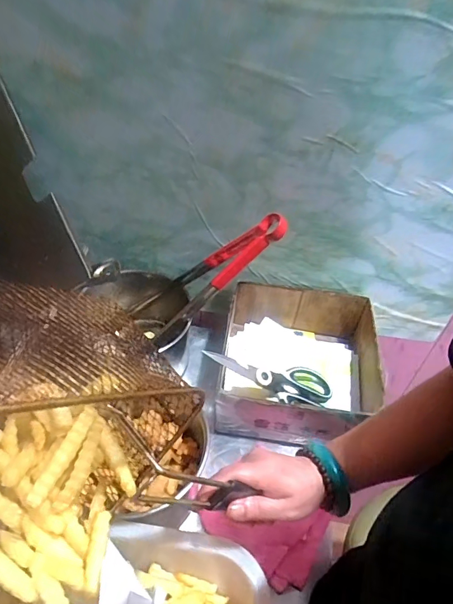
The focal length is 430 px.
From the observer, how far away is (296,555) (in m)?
0.486

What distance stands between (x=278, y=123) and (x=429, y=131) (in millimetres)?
167

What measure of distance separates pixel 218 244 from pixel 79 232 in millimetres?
221

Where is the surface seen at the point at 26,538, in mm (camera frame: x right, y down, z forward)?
(-138, 163, 283)

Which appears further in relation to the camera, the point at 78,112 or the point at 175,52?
the point at 78,112

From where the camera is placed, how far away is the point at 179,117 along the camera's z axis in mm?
537

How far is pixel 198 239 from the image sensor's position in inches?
25.32

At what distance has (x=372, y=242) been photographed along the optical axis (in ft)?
2.000

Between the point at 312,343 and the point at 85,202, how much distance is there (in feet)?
1.343

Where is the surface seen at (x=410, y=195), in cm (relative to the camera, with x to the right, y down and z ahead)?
(22.6, -13.0, 55.3)

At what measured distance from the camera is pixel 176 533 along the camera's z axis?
418mm

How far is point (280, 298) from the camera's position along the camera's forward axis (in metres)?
0.692

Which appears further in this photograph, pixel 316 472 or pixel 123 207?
pixel 123 207

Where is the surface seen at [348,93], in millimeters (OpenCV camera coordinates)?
(132, -227, 492)

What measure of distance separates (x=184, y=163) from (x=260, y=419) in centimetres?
34.8

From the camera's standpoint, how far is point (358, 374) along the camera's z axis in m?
0.659

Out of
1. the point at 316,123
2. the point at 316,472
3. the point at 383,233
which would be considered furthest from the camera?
the point at 383,233

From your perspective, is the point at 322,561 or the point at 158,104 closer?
the point at 322,561

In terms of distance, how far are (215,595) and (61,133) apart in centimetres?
56.7

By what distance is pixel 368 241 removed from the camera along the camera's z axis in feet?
2.001

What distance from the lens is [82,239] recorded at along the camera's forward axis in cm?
67.5

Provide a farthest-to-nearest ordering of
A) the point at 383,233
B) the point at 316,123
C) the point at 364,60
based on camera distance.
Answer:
the point at 383,233 > the point at 316,123 > the point at 364,60

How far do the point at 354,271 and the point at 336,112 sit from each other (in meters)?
0.230
